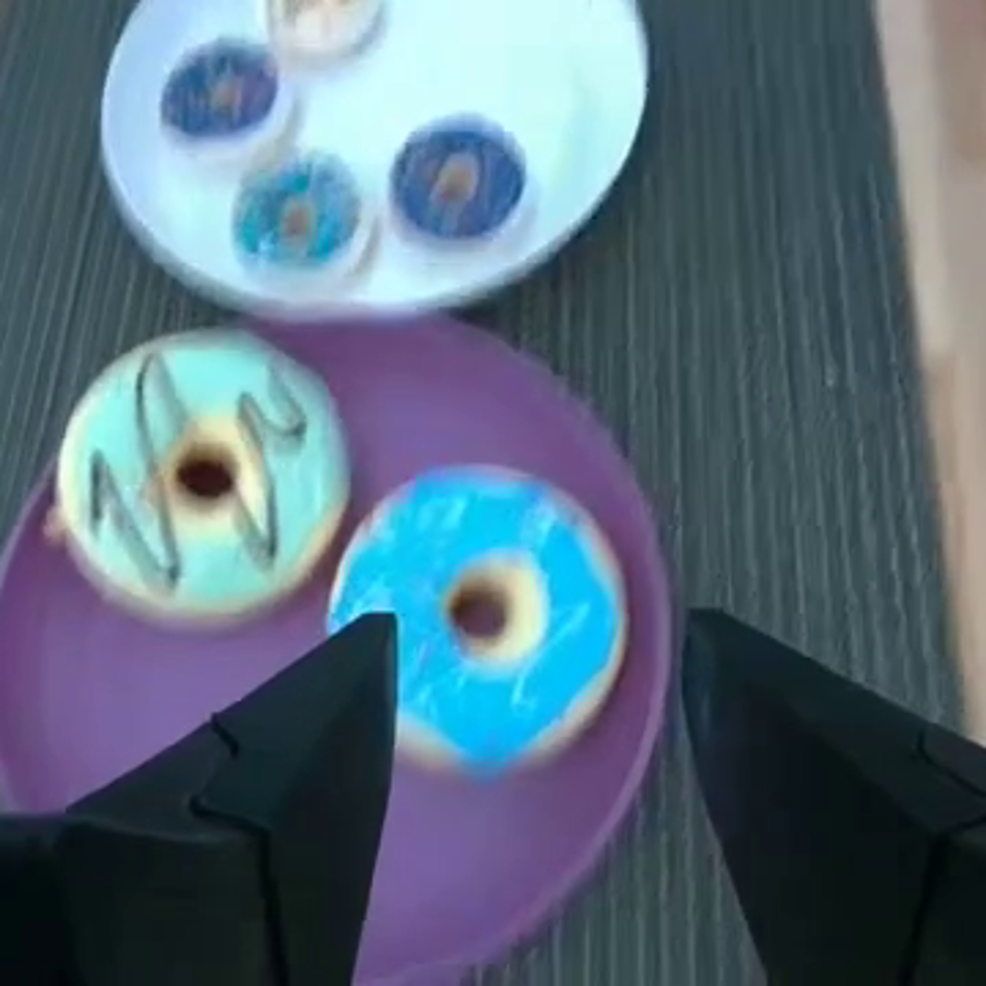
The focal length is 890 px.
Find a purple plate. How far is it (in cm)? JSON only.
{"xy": [105, 683], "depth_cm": 26.4}
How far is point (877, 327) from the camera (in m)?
0.296
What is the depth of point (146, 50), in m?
0.333
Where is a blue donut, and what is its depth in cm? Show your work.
Position in the image: (499, 697)
Edge pixels: (405, 485), (562, 739)
Size in the image = √((562 - 405)² + (739 - 485)²) = 299 px
Real size ≈ 8.1 cm
Distance from the camera = focal length × real size / size in the image = 890 × 8.1 / 299 = 24.1 cm
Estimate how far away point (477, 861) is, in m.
0.240
